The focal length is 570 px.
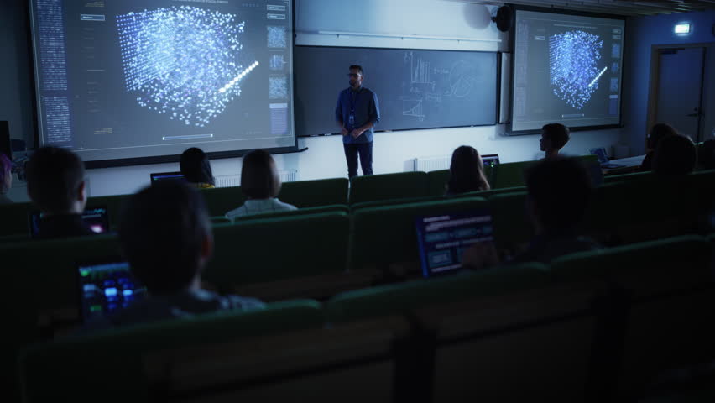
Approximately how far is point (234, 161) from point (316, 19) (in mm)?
1981

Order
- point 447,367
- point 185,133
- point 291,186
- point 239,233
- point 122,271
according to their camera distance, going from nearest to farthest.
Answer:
point 447,367
point 122,271
point 239,233
point 291,186
point 185,133

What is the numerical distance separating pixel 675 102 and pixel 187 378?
431 inches

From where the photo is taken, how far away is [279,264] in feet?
8.34

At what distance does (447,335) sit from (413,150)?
681cm

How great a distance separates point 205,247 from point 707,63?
10554 mm

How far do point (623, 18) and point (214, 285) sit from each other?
10058mm

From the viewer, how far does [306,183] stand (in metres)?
3.93

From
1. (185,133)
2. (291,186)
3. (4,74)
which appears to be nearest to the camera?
(291,186)

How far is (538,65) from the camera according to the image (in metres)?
8.99

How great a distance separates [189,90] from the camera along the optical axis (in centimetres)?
600

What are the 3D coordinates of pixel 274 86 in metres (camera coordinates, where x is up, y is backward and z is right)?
(1.31, -6.59, -0.95)

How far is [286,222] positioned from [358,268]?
0.45 meters

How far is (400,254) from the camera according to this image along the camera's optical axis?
109 inches

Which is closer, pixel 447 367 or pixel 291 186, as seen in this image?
pixel 447 367

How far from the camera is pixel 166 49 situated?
5.78 m

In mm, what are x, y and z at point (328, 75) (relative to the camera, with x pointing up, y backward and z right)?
(1544, -7070, -356)

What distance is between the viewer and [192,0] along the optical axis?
5.87m

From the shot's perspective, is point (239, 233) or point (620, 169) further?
point (620, 169)

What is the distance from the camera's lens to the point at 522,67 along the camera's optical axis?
8.84 m

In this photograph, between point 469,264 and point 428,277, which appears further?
point 428,277

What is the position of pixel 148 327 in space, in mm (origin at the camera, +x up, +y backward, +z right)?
(-255, -1169, -426)

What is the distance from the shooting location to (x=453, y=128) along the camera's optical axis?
8.38 m
